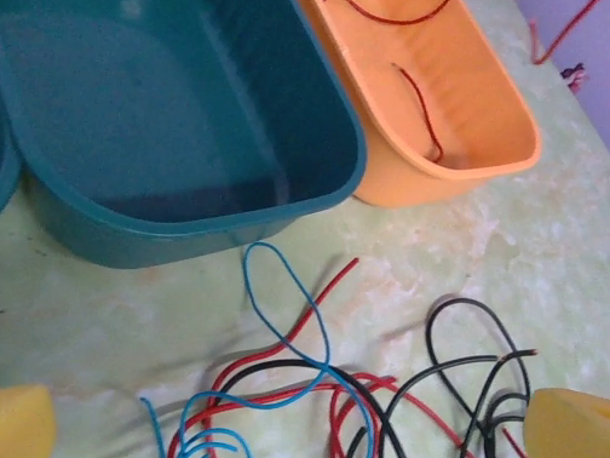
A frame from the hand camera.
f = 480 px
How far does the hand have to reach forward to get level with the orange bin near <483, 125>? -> approx. 302mm
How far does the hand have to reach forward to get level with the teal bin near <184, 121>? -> approx. 203mm
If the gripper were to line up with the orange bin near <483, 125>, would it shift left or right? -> right
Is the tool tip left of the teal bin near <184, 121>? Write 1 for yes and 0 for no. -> 0
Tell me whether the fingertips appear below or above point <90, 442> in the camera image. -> above
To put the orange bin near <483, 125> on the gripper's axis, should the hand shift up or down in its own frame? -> down
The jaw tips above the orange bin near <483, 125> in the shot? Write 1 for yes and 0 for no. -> 0
